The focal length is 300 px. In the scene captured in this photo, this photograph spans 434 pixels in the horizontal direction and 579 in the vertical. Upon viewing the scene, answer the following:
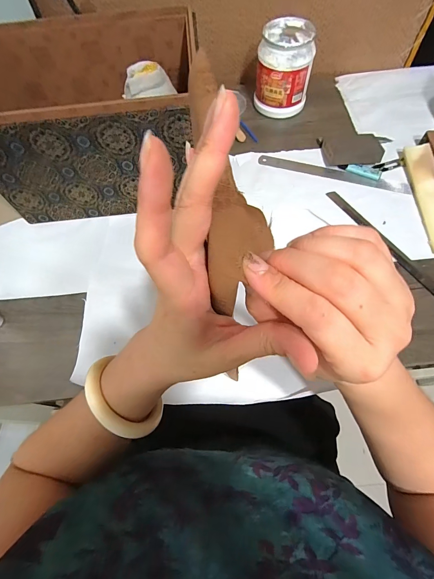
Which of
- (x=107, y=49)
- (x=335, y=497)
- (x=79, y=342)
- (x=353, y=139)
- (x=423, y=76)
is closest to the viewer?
(x=335, y=497)

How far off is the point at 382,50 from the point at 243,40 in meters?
0.33

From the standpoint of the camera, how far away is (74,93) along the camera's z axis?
59.3 centimetres

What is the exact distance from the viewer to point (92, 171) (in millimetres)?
476

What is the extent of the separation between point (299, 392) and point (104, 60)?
67.7 cm

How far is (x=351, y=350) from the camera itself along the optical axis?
0.14 m

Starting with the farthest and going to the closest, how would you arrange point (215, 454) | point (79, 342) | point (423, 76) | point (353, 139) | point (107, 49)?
1. point (423, 76)
2. point (353, 139)
3. point (107, 49)
4. point (79, 342)
5. point (215, 454)

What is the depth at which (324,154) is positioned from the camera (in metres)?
0.61

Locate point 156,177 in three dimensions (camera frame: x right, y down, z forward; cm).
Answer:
(-2.3, -4.2, 11.1)

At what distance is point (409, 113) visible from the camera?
26.16 inches

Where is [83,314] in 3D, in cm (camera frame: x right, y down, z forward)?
(-21.4, 4.0, 47.5)

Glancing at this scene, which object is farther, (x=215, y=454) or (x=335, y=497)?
(x=215, y=454)

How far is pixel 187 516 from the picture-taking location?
0.20 meters

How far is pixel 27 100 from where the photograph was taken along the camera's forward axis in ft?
1.89

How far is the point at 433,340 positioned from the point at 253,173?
1.402ft

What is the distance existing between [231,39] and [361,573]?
2.993ft

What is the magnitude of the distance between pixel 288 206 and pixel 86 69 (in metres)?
0.46

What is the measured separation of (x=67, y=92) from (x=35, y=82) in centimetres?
5.6

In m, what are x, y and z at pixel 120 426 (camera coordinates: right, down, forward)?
(-0.079, 0.111, 0.241)

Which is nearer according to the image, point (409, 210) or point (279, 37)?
point (409, 210)

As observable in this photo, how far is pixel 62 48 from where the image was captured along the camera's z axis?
0.52 meters

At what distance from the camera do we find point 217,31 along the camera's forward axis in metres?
0.67

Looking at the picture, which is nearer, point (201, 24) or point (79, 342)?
point (79, 342)
